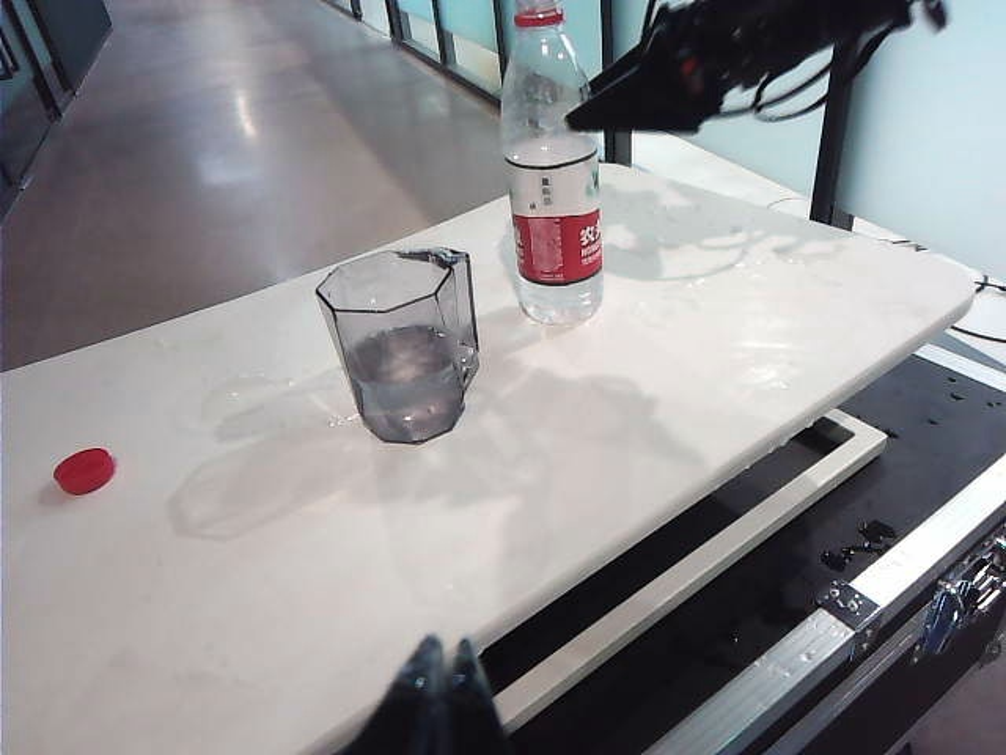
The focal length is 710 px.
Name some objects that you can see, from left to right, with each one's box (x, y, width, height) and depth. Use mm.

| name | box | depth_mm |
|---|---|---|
| red bottle cap | [53, 448, 62, 47] | 447 |
| clear plastic cup | [316, 249, 162, 195] | 399 |
| plastic water bottle | [501, 0, 101, 324] | 488 |

